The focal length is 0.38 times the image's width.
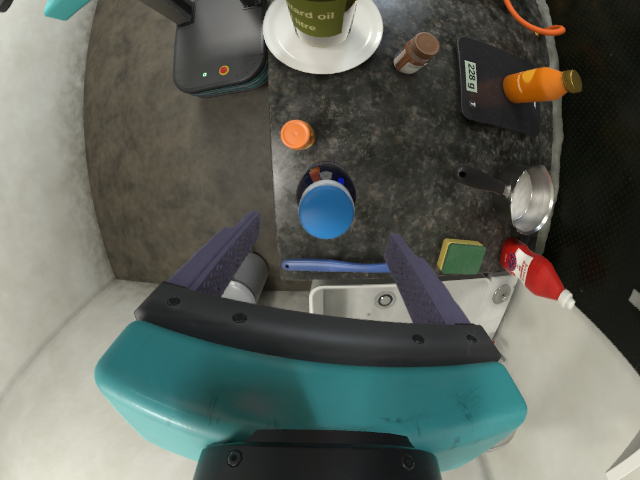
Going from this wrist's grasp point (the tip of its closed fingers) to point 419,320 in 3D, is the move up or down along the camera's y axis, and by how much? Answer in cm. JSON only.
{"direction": "down", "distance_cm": 4.9}

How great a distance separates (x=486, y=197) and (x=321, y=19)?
431 mm

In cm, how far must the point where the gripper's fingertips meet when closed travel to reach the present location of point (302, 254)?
25.9

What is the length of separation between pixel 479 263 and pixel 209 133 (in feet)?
4.563

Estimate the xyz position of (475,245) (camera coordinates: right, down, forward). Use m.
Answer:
(0.311, 0.011, 0.416)

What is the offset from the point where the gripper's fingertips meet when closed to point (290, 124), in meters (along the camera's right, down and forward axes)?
(-0.041, -0.141, 0.071)

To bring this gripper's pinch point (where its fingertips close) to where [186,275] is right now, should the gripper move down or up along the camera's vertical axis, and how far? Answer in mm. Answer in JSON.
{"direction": "down", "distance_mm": 21}

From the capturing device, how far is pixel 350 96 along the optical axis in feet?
1.149

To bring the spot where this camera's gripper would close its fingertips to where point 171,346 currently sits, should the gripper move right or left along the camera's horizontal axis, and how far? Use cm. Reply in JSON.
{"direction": "left", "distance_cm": 4.3}

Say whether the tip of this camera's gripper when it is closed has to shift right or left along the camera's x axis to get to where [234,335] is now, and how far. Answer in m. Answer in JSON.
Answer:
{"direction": "left", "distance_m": 0.028}

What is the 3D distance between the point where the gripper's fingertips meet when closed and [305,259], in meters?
0.251

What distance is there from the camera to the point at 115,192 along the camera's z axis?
51.83 inches

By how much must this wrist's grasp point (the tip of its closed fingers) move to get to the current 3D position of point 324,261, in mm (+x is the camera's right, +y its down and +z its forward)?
(5, 44, 238)

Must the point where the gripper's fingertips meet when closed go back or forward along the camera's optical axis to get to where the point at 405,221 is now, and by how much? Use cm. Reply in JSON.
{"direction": "forward", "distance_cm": 22.4}

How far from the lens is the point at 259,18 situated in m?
0.730

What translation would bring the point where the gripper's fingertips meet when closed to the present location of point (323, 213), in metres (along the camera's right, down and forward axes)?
(0.000, -0.019, 0.003)

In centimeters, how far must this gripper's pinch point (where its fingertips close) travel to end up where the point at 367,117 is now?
26.4

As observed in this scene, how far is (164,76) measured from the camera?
1030 mm

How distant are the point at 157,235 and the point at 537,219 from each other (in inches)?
76.10

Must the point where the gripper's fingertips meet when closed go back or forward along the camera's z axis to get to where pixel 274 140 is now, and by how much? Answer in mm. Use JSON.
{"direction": "forward", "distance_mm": 174}
